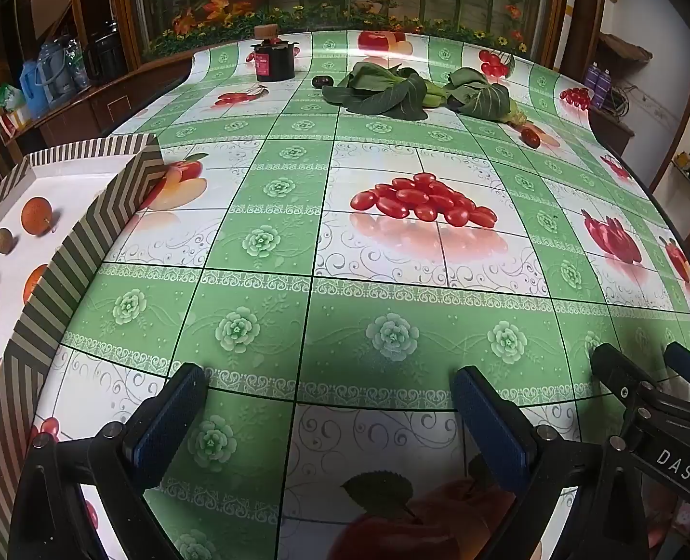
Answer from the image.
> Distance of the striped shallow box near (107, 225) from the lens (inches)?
Approximately 5.6 inches.
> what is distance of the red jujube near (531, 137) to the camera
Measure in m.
It's about 0.262 metres away.
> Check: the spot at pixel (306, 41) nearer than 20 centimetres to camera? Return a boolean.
false
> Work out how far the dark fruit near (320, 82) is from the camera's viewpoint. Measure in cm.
31.4 centimetres, roughly.
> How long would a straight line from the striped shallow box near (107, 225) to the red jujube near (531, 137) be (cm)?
Around 40.5 centimetres, point to point.
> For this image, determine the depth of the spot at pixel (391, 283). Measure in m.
Looks like 0.143 metres.
